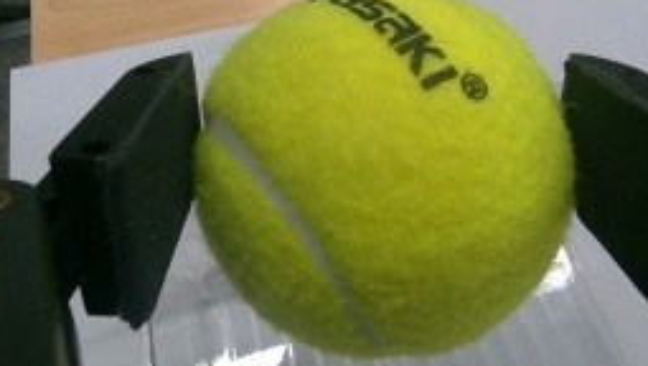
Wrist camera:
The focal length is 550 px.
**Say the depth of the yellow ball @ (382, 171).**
The camera is 0.066 meters from the yellow ball @ (382, 171).

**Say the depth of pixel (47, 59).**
The camera is 0.315 meters from pixel (47, 59).

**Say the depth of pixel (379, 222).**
The camera is 0.068 meters from pixel (379, 222).

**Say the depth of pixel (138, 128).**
The camera is 0.080 meters from pixel (138, 128).

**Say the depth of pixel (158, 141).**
The camera is 0.086 meters from pixel (158, 141).

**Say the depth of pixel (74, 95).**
The camera is 0.278 meters from pixel (74, 95).

